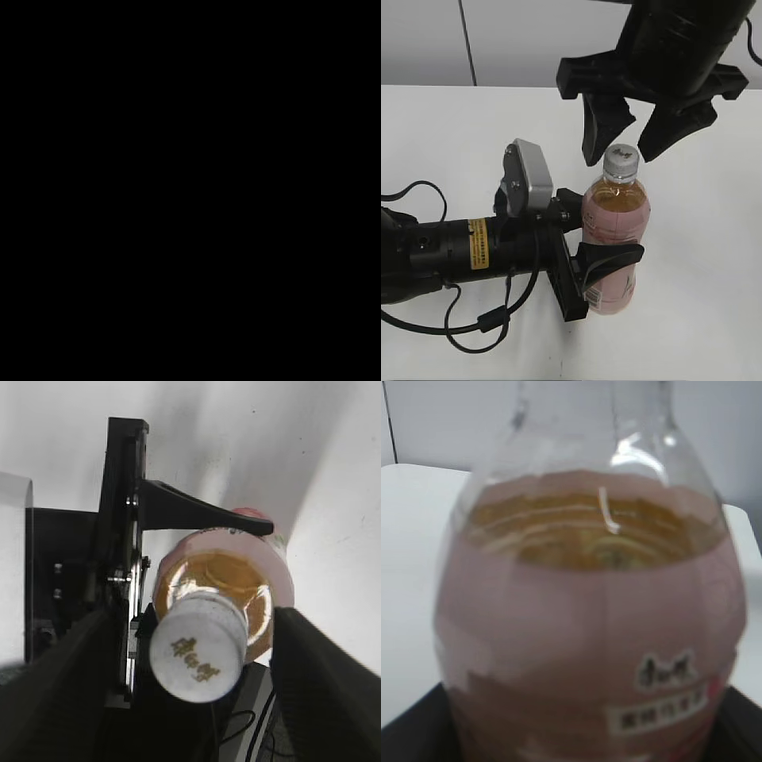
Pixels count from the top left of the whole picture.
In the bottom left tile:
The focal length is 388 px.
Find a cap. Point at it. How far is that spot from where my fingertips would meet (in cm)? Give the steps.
Where the fingertips would meet: pixel (191, 638), depth ≈ 12.1 cm
Cap: pixel (198, 649), depth ≈ 11.1 cm
Ahead = object depth − fingertip depth = 11.1 − 12.1 = -1.0 cm
Right of the fingertips ≈ 0.2 cm
Down from the fingertips ≈ 0.1 cm
Distance = √(ahead² + right² + down²) = √((-1.0)² + 0.2² + 0.1²) = 1.0 cm
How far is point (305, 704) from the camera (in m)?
0.091
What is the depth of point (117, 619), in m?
0.203
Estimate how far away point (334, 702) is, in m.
0.073
